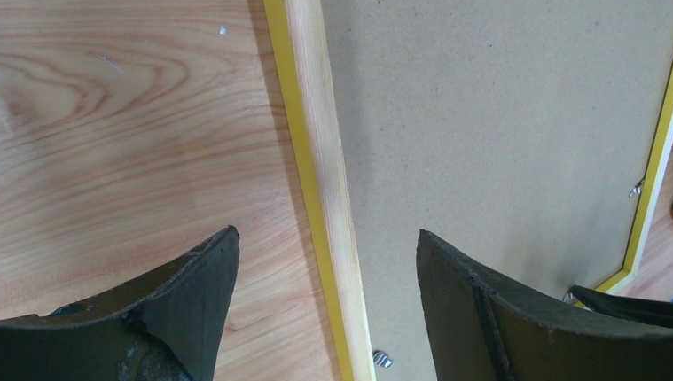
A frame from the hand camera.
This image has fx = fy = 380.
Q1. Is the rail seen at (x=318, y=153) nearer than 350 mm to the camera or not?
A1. Yep

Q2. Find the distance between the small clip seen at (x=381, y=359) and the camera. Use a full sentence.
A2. From where the picture was taken, the small clip seen at (x=381, y=359) is about 251 mm away.

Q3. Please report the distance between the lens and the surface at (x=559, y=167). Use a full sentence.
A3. Along the camera's viewing axis, the surface at (x=559, y=167) is 278 mm out.

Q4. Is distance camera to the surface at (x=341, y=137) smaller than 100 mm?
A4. Nope

